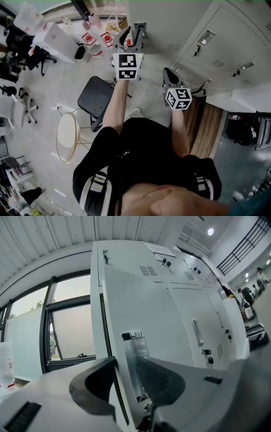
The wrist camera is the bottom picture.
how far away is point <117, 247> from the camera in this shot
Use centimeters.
31.4 centimeters.
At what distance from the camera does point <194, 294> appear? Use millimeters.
331 millimeters.
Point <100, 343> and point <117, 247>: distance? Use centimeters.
50.8 centimeters.
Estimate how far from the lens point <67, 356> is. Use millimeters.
840 millimeters.
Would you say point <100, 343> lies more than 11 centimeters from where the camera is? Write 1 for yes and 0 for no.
1
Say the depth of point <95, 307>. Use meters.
0.200 meters.
